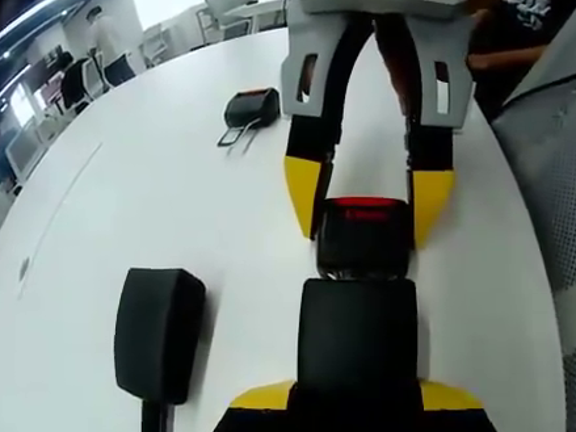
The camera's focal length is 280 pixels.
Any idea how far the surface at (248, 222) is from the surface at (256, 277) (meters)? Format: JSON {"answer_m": 0.043}
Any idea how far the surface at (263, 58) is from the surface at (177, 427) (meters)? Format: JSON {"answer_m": 0.498}
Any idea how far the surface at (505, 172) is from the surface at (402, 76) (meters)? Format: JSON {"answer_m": 0.121}
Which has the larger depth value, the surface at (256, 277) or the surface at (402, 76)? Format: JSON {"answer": "surface at (256, 277)"}
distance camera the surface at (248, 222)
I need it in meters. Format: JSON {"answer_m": 0.191}
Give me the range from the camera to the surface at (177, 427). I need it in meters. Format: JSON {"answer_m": 0.116}
